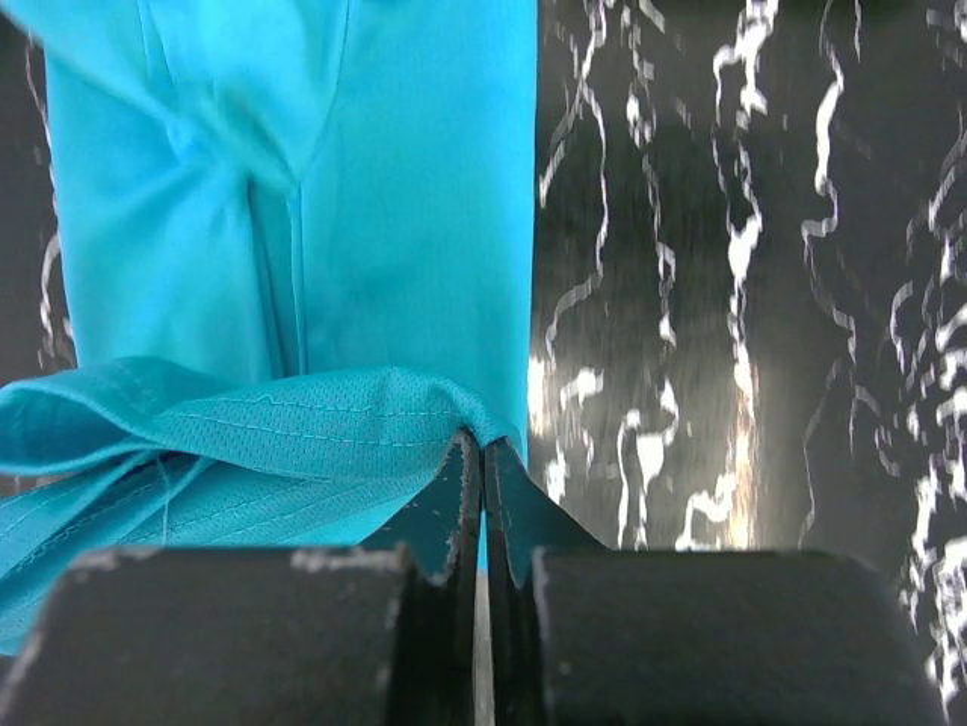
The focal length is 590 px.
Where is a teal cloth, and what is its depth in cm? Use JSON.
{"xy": [293, 180], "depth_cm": 26.6}
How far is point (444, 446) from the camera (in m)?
0.139
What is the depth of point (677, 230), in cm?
28.3
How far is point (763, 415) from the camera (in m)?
0.293
